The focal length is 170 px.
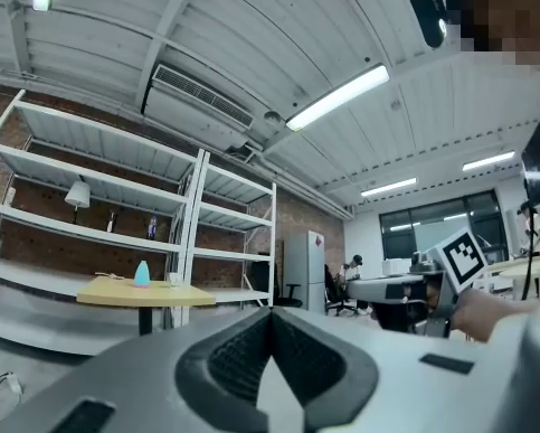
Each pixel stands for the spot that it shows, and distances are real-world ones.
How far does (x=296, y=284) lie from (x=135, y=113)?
123.56 inches

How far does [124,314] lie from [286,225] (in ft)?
9.350

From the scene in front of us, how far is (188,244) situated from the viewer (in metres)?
1.333

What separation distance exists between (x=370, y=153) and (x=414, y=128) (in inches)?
34.98

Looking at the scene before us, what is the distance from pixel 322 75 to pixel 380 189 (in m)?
2.702

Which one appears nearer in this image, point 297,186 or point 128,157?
point 128,157

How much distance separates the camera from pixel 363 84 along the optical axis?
50.35 inches

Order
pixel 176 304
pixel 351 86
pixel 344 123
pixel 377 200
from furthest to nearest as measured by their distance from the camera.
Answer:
pixel 377 200, pixel 344 123, pixel 351 86, pixel 176 304

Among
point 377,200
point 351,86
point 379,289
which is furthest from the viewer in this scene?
point 377,200

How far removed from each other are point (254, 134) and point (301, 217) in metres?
1.993

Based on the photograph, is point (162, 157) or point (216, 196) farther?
point (216, 196)

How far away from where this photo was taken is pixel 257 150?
2512mm

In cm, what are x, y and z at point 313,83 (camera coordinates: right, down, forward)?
(50.7, -158.2, 168.4)

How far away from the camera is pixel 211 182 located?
199.6 centimetres

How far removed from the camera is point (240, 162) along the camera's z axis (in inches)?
104.20

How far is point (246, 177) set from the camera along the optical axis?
287.1cm

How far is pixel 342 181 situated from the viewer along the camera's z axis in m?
3.651

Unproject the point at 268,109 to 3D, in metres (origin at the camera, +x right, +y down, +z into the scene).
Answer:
(-0.018, -1.459, 2.086)

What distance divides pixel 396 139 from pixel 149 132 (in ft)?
12.240

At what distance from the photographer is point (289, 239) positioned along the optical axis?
2.929m

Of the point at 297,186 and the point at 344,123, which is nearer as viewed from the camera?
the point at 344,123

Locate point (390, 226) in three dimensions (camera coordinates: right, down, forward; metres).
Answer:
(3.637, 0.275, 4.435)

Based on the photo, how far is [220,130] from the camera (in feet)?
6.698
